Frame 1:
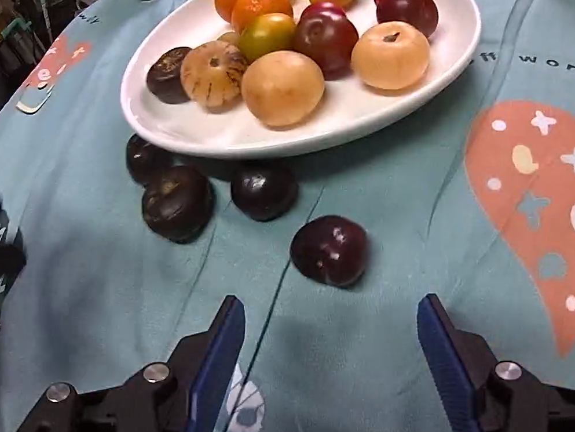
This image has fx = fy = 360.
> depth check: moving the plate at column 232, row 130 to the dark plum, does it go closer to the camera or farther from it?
closer
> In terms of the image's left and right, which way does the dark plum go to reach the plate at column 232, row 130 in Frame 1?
left
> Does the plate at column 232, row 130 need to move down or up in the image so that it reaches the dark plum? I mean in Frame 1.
down
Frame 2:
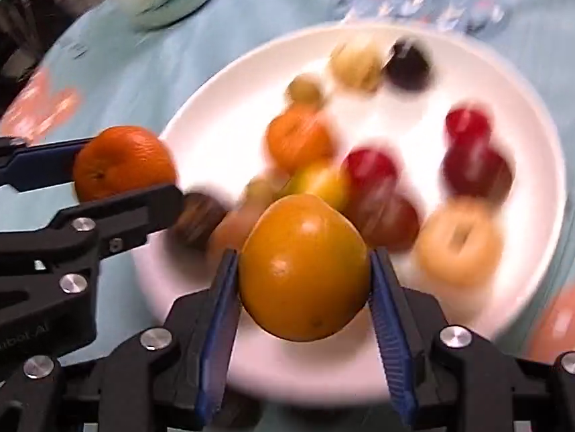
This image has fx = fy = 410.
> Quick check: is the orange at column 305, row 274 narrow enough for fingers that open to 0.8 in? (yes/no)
no
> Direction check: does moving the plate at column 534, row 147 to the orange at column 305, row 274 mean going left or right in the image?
left
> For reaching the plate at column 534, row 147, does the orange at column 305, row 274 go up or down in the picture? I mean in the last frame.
up
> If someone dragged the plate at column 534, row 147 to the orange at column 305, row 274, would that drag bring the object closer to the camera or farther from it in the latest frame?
closer
